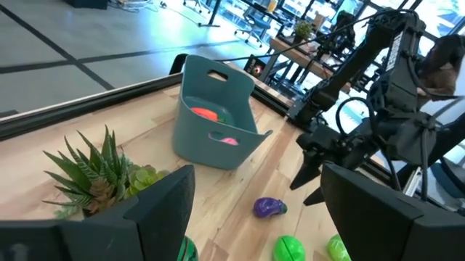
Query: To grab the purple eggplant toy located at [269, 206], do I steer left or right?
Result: right
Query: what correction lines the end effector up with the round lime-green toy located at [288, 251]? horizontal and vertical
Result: right by 0.070 m, down by 0.235 m
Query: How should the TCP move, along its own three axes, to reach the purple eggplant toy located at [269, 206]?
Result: right by 0.051 m, down by 0.216 m, forward by 0.258 m
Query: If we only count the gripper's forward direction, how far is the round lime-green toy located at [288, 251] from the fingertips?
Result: 0.177 m
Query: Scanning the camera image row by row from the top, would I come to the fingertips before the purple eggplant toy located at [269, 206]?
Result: yep
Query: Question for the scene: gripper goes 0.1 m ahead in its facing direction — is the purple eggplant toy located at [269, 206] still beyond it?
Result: yep
